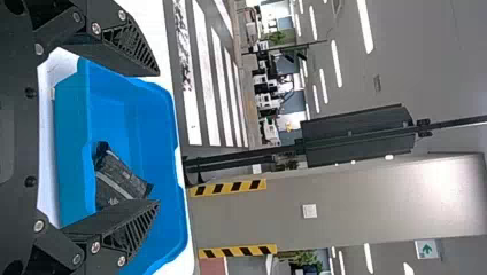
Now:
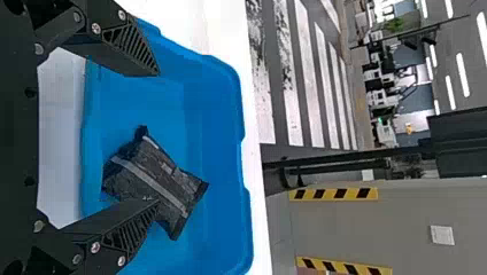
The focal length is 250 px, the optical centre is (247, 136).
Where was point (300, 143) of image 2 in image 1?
[199, 142]
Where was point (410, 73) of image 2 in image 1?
[289, 80]
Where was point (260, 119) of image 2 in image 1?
hidden
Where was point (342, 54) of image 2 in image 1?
[235, 59]
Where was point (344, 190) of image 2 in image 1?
[239, 183]
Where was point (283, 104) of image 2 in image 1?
[182, 105]
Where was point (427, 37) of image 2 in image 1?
[301, 53]
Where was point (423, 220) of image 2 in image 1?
[295, 201]
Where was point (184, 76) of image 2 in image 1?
[128, 97]
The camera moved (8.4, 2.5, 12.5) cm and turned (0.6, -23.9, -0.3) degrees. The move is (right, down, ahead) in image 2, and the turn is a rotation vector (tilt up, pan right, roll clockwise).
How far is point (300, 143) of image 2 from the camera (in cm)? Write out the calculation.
In image 1: (199, 142)
Lens distortion: small
With the camera's turn undone = (199, 142) rotated by (-0.6, 23.9, 0.3) degrees = (305, 145)
Shift in x = 305 − 300 = 5 px, too small to triangulate
Depth ≈ 291.7 cm
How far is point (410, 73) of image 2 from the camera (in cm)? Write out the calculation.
In image 1: (289, 80)
Lens distortion: small
With the camera's turn undone = (289, 80) rotated by (-0.6, 23.9, 0.3) degrees = (412, 73)
Shift in x = 412 − 410 = 2 px, too small to triangulate
Depth ≈ 834.5 cm
